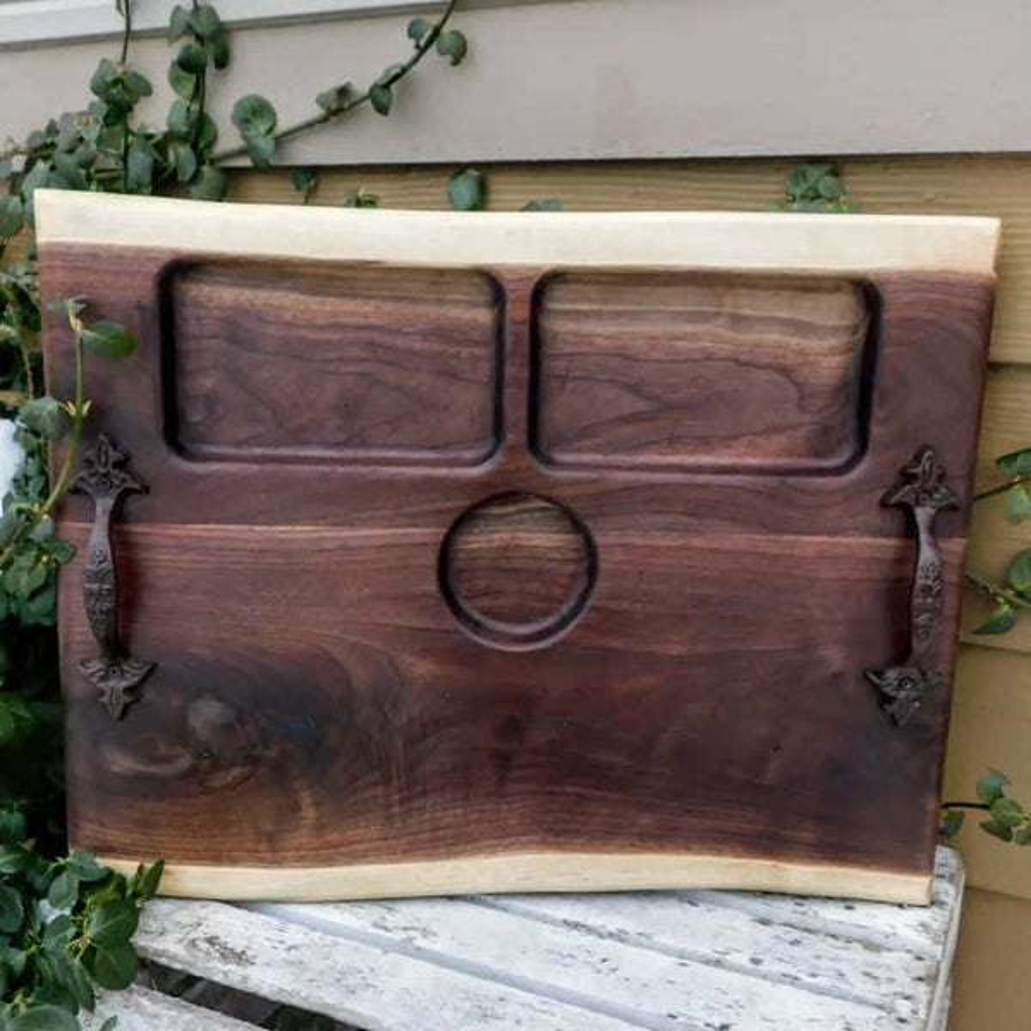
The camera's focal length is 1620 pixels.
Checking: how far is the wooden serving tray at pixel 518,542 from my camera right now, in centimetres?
It's 90 cm away.
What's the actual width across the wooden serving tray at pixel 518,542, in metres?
0.48 m
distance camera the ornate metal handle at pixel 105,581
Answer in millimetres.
About 882 mm.
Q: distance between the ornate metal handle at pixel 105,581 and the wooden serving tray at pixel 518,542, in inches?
The distance is about 9 in.
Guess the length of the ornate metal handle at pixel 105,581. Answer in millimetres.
Somewhere around 155 mm.
